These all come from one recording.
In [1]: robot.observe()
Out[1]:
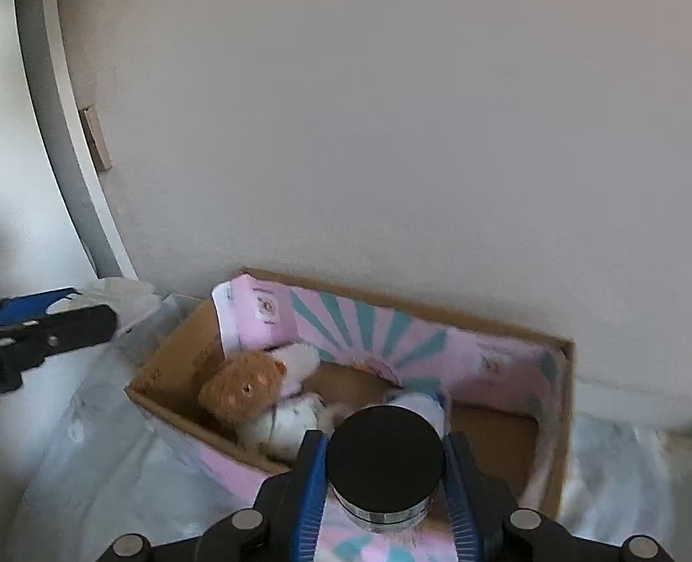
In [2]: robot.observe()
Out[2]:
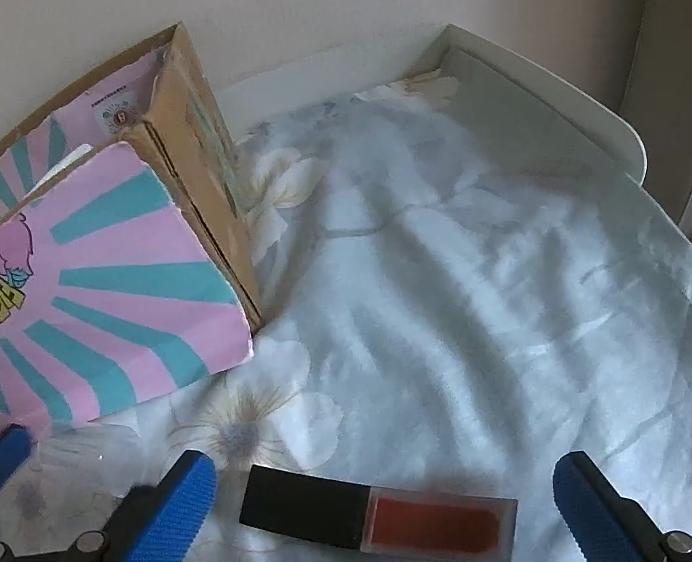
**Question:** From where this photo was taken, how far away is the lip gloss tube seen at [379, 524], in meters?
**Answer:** The lip gloss tube seen at [379, 524] sits about 0.101 meters away.

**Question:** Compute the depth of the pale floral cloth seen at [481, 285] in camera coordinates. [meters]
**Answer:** Depth: 0.149 meters.

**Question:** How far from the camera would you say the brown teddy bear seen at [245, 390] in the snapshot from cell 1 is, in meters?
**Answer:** The camera is 0.318 meters from the brown teddy bear seen at [245, 390] in the snapshot from cell 1.

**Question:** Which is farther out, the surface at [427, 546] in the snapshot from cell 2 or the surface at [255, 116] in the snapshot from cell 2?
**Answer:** The more distant is the surface at [255, 116] in the snapshot from cell 2.

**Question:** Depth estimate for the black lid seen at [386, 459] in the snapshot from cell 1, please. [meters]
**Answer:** Looks like 0.111 meters.

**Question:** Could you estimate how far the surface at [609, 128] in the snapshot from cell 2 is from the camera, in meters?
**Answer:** Approximately 0.160 meters.

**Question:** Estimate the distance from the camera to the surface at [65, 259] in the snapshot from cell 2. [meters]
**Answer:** Roughly 0.098 meters.

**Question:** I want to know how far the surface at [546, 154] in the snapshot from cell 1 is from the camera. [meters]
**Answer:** The depth is 0.244 meters.

